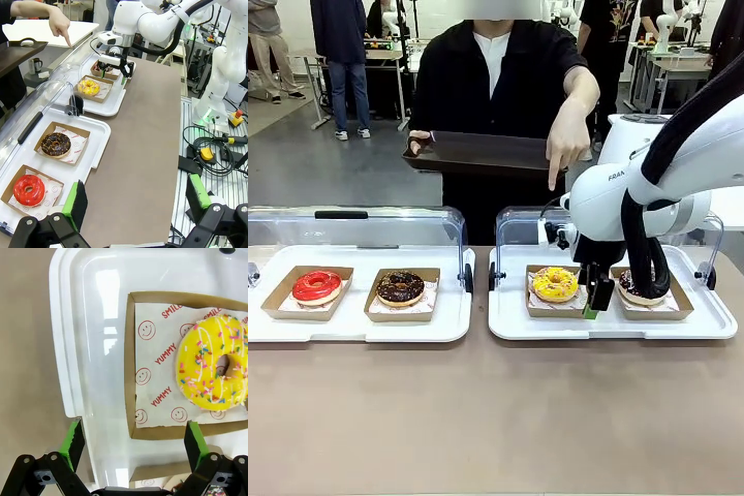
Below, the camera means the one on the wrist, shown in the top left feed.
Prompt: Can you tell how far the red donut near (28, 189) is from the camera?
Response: Approximately 43.6 centimeters

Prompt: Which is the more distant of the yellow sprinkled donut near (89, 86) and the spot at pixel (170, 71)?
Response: The spot at pixel (170, 71)

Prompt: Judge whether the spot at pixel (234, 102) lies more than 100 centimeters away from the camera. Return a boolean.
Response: True

